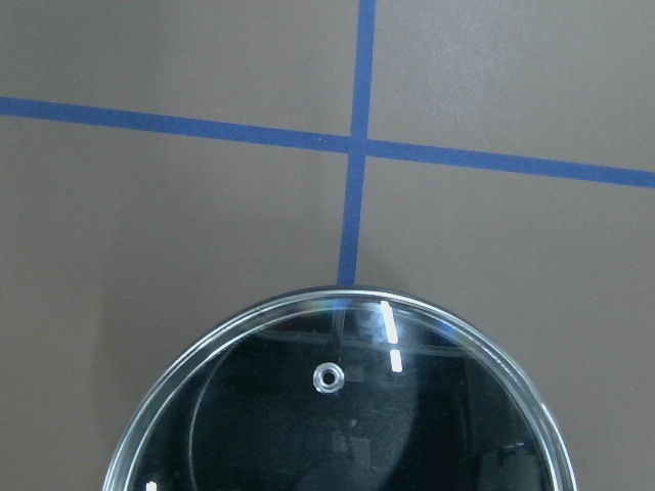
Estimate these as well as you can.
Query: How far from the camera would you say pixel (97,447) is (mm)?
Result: The depth is 251 millimetres.
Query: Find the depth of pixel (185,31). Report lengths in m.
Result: 0.272 metres from the camera.
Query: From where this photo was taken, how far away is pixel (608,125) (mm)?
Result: It's roughly 287 millimetres from the lens.
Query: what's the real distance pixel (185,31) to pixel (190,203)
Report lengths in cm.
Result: The distance is about 10.0 centimetres.
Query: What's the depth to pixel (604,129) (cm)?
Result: Roughly 28.7 centimetres.
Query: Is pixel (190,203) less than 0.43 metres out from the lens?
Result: yes
